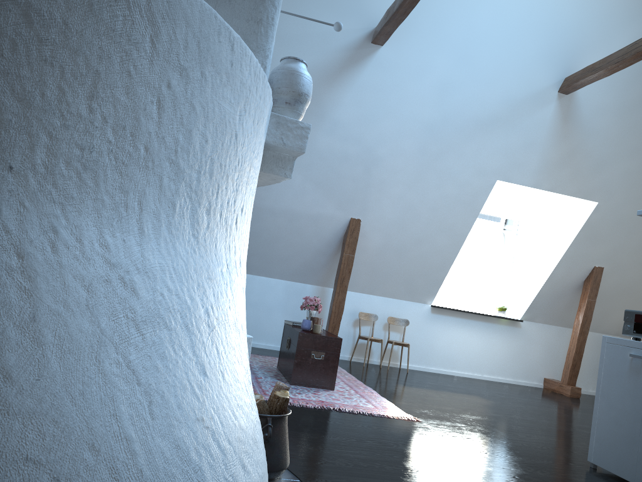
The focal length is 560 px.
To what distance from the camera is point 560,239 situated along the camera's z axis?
304 inches

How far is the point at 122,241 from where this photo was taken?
120cm

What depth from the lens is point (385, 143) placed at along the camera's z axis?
21.1 ft

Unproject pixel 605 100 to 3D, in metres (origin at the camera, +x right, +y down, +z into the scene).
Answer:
(3.20, -1.59, 6.26)

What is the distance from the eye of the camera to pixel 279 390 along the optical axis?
2808mm

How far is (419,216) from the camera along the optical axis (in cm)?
710

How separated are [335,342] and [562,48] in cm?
389

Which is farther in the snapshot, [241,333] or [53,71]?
[241,333]

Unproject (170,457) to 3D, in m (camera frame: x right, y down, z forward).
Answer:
(-0.28, 0.40, 1.02)

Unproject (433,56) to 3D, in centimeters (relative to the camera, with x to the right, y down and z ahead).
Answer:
(119, -194, 586)

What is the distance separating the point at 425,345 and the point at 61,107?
292 inches

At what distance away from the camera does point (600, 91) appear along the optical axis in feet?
20.3

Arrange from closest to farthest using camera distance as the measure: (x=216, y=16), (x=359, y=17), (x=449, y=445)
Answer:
(x=216, y=16), (x=449, y=445), (x=359, y=17)

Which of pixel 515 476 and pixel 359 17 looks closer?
pixel 515 476

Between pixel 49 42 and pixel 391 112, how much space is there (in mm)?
5406

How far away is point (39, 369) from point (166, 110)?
0.67 metres

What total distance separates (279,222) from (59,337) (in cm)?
607

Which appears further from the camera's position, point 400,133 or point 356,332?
point 356,332

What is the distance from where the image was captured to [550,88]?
6.14m

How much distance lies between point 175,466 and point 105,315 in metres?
0.31

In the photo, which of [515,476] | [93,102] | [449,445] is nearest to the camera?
[93,102]

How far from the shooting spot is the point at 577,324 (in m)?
7.90

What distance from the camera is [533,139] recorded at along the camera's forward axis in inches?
256
